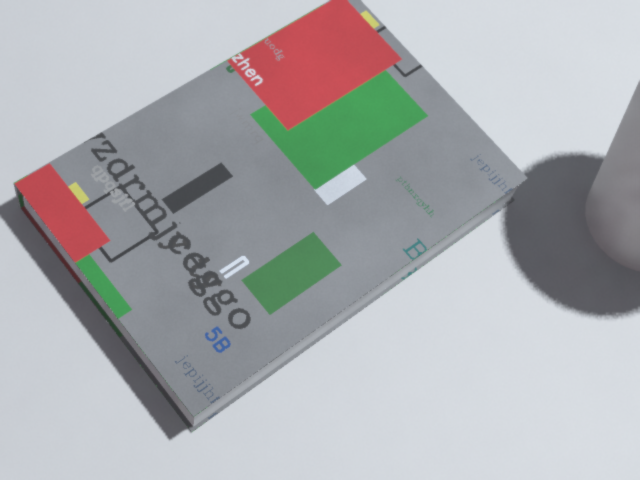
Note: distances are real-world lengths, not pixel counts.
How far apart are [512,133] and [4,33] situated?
0.870ft

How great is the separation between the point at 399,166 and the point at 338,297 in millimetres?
76

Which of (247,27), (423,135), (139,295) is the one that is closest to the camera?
(139,295)

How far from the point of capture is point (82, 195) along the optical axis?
1.690ft

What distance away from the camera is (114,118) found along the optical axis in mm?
562

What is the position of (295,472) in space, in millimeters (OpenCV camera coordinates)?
(-11, 102, 496)

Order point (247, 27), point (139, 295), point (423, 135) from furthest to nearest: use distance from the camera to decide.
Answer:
point (247, 27), point (423, 135), point (139, 295)

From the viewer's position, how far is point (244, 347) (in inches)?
19.42

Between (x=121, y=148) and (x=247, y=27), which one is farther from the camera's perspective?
(x=247, y=27)

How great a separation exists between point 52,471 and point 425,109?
245mm

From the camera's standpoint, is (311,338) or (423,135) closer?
(311,338)

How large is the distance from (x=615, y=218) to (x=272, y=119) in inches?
6.69

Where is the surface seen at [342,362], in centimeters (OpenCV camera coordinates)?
(1.0, 5.6, 52.1)

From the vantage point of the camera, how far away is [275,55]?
56.3 cm

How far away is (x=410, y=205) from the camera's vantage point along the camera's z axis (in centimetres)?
53.5

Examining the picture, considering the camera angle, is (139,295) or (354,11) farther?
(354,11)

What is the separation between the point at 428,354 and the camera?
20.81 inches

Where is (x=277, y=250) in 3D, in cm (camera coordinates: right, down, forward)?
(-1.9, 0.5, 51.6)

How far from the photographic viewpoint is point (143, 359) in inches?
19.90

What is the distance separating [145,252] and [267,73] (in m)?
0.114

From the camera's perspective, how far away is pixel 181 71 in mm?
579

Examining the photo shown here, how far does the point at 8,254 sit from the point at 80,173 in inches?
1.98

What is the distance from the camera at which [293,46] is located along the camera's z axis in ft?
1.859
